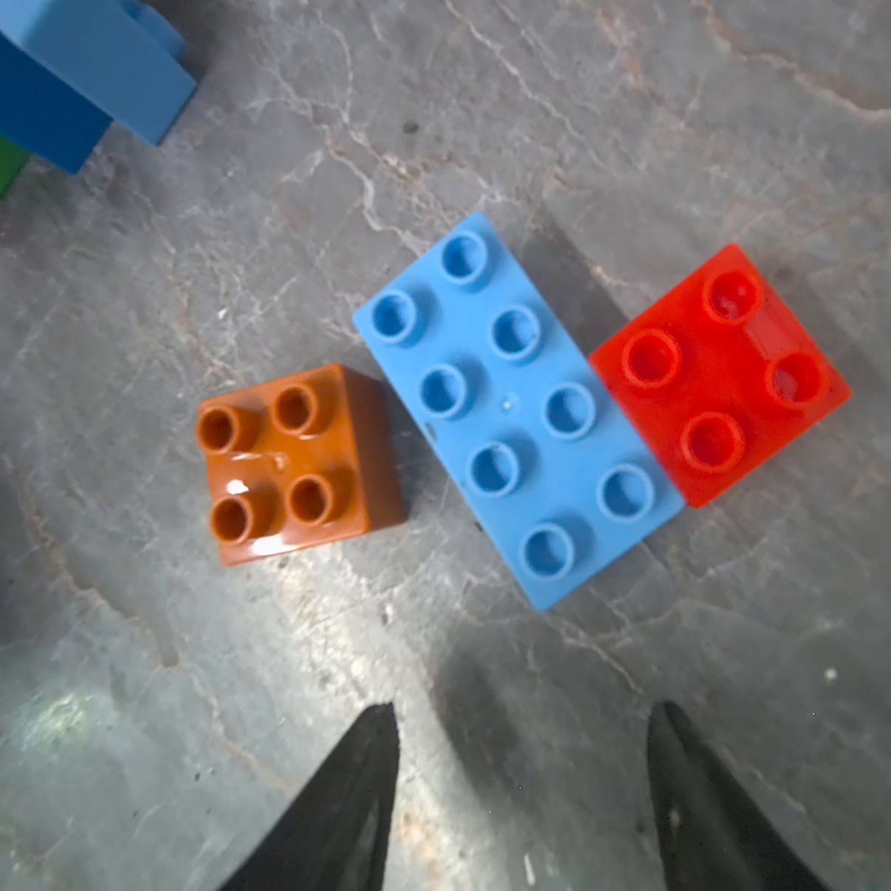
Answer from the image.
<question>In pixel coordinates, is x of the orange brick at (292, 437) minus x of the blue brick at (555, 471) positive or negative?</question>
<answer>Negative.</answer>
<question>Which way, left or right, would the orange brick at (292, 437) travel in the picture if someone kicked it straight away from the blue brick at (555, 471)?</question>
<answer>Left.</answer>
